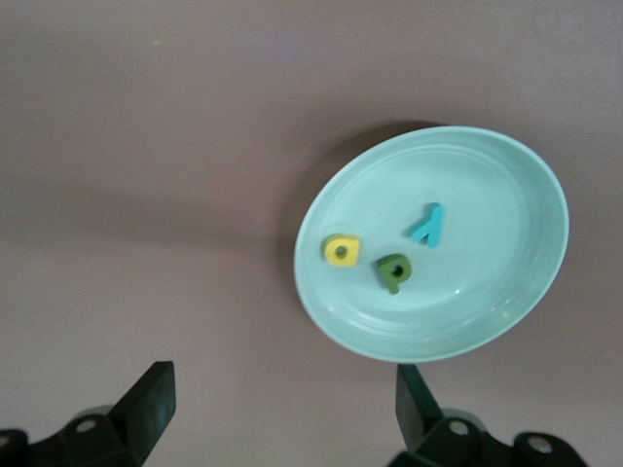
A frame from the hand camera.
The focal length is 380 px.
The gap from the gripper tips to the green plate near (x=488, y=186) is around 196 millimeters.
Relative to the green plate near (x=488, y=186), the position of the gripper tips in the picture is lower.
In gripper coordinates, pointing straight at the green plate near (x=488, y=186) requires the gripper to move up.
